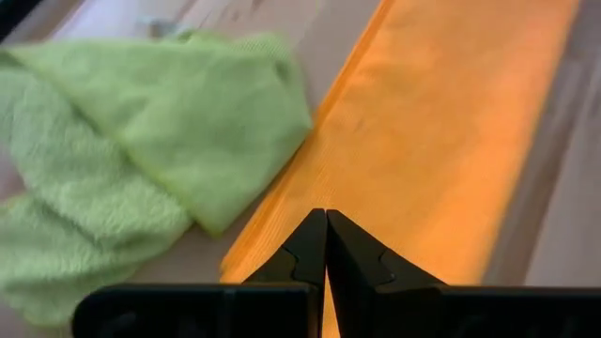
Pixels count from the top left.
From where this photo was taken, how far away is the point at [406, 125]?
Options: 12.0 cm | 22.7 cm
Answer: 22.7 cm
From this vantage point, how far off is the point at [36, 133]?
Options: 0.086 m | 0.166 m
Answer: 0.166 m
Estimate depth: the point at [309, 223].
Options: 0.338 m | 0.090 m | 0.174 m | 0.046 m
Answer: 0.090 m
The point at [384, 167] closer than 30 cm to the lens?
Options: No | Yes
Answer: Yes
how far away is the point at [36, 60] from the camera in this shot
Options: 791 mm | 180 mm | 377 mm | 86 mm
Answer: 180 mm
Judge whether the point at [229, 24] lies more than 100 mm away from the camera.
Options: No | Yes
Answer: Yes
